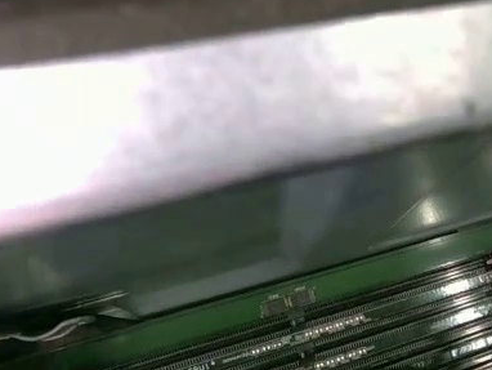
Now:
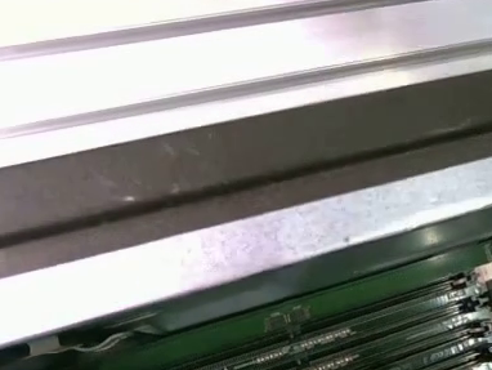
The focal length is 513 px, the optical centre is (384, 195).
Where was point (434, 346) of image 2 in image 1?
[465, 336]
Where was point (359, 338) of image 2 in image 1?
[375, 326]
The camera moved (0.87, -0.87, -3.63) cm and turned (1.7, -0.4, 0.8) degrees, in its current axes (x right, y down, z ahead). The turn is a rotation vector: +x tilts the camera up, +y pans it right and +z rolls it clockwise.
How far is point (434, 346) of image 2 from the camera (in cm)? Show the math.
Same point in image 1: (465, 336)
Lens distortion: small
With the camera's turn undone = (465, 336) rotated by (-1.7, 0.4, -0.8) degrees = (471, 351)
Disparity in x = 471 - 434 = 37 px
Pixels from centre = 471 - 384 = 87 px
Depth = (focal length * move right - pixels from centre * move ahead) / disparity = (513 * 0.87 - 87 * (-3.63)) / 37 = (446.31 - (-315.81)) / 37 = 762.12 / 37 = 20.6 cm
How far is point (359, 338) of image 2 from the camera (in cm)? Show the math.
Same point in image 1: (375, 326)
Lens distortion: small
With the camera's turn undone = (375, 326) rotated by (-1.7, 0.4, -0.8) degrees = (380, 342)
Disparity in x = 380 - 359 = 21 px
Pixels from centre = 380 - 384 = -4 px
Depth = (focal length * move right - pixels from centre * move ahead) / disparity = (513 * 0.87 - (-4) * (-3.63)) / 21 = (446.31 - 14.52) / 21 = 431.79 / 21 = 20.6 cm
